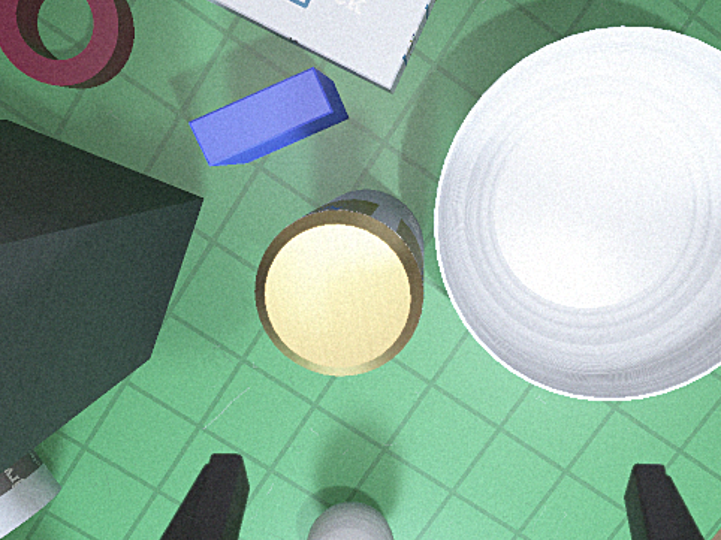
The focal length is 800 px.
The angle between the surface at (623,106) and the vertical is 48°.
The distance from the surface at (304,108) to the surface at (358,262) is 3.4 inches.
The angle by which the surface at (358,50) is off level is 0°.
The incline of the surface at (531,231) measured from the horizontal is 0°.
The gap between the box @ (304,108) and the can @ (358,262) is 1.2 inches.
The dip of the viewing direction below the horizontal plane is 80°.
